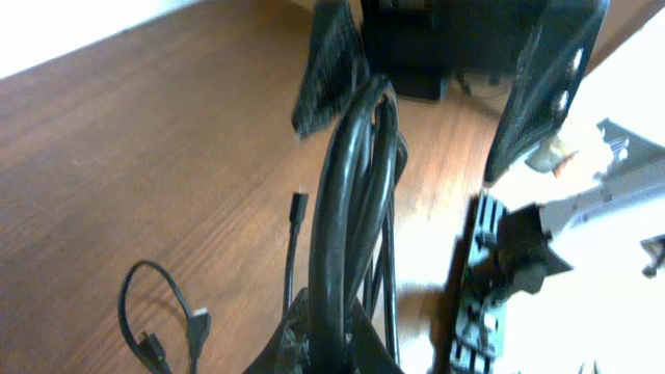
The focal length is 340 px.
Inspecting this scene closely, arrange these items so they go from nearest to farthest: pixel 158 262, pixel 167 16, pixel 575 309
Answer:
1. pixel 158 262
2. pixel 575 309
3. pixel 167 16

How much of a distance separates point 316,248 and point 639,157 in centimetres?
289.0

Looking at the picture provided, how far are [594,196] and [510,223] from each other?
93 millimetres

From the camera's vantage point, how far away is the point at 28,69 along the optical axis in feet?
1.719

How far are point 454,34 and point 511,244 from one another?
0.293 m

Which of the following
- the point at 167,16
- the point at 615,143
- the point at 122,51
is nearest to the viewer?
the point at 122,51

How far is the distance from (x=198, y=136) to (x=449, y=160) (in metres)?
0.476

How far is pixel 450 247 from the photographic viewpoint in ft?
1.795

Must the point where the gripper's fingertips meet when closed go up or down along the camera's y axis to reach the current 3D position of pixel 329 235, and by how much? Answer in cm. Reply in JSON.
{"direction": "up", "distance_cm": 2.4}

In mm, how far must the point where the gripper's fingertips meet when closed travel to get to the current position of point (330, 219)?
36

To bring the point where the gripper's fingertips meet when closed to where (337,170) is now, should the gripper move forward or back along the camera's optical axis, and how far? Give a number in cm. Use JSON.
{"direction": "back", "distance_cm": 2.1}

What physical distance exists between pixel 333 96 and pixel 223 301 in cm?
30.5

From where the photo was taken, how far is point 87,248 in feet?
1.278

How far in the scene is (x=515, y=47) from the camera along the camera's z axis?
17.2 centimetres

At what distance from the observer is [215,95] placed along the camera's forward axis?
0.608 m

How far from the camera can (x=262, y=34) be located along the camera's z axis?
2.536ft

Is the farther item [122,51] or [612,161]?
[612,161]

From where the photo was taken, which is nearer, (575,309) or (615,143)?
(575,309)

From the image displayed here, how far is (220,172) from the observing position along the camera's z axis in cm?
50.8

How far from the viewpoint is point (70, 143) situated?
0.465 metres

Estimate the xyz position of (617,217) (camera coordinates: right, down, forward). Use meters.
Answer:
(0.270, 0.029, 0.317)

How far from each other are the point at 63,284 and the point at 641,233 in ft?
1.934

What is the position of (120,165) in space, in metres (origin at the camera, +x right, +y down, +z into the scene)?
(-0.297, -0.031, 0.467)

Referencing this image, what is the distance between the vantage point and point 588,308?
55.2cm

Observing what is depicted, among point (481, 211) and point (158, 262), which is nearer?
point (158, 262)

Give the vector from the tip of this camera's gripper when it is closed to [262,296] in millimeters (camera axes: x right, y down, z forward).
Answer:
(-86, 100, 319)

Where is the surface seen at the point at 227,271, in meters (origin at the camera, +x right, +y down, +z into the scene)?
(-0.133, 0.105, 0.421)
